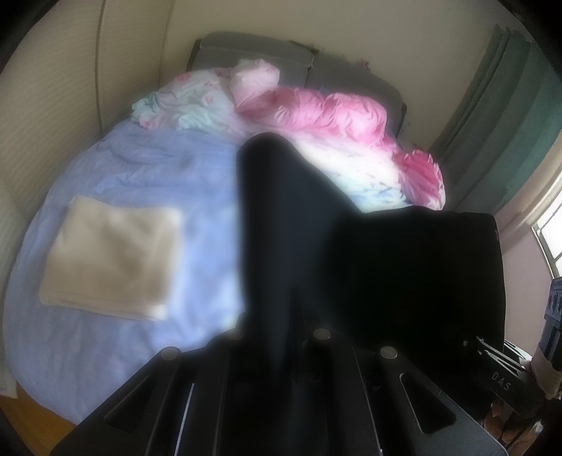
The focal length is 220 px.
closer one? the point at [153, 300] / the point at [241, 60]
The point at [153, 300]
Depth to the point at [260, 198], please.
13.4 centimeters
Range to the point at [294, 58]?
123.6 centimeters
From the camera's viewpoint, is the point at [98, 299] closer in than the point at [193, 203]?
Yep
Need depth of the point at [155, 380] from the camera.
5.3 centimeters
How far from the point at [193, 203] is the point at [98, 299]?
30.4 centimeters
